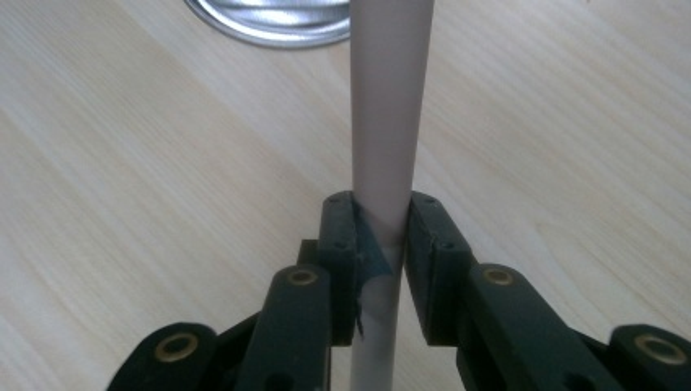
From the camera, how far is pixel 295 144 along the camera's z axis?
0.604ft

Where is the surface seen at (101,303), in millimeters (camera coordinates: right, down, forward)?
(-114, 51, 164)

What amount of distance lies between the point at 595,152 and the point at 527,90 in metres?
0.05

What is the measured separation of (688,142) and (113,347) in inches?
12.23

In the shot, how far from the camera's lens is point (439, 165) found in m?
0.18

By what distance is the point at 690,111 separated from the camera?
196 millimetres

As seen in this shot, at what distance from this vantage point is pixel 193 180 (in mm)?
179

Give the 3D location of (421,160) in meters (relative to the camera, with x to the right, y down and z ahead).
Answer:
(0.040, -0.018, 0.184)

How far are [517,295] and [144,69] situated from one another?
20.7 cm

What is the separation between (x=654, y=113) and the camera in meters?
0.20

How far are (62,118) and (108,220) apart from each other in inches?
2.45

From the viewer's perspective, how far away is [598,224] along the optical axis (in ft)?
0.59

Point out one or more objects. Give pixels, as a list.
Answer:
- pale handle (388, 123)

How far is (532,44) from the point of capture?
0.20 m

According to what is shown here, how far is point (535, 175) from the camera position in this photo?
0.18 m

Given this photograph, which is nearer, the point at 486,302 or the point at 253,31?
the point at 486,302

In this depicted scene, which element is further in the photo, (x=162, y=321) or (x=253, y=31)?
(x=253, y=31)

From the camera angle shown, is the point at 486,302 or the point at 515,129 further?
the point at 515,129
